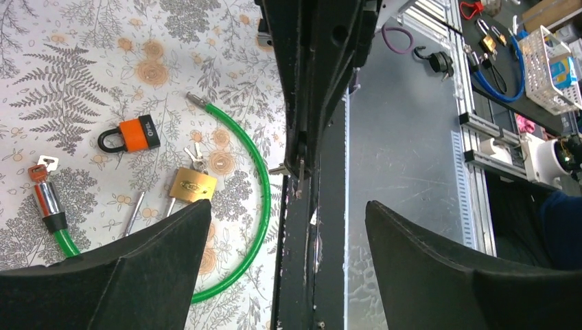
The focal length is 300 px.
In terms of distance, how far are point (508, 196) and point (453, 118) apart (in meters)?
0.30

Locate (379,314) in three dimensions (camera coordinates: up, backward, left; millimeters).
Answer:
(-259, -519, -154)

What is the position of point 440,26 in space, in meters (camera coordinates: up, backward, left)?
(0.436, -0.902, -0.458)

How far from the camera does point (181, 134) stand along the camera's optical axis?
444mm

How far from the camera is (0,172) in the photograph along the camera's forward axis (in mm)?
336

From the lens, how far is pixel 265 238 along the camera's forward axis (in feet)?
1.52

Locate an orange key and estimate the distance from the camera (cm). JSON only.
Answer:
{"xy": [37, 172], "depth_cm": 34.5}

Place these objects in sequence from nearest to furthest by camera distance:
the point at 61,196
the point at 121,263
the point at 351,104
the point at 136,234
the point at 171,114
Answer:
the point at 121,263 < the point at 136,234 < the point at 61,196 < the point at 171,114 < the point at 351,104

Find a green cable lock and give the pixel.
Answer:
[265,199]

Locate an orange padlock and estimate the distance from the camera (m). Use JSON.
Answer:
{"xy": [131, 134], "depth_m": 0.393}

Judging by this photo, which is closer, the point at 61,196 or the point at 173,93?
the point at 61,196

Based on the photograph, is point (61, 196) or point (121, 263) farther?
point (61, 196)

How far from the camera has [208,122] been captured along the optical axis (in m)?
0.47

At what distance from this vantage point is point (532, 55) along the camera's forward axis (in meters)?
1.11

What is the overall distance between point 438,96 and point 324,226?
0.53 m

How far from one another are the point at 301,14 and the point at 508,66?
1266 mm

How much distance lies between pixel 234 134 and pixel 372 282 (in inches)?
14.09

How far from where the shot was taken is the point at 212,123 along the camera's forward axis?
1.551 ft

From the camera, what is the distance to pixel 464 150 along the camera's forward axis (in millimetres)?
780

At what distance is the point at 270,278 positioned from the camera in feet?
1.47
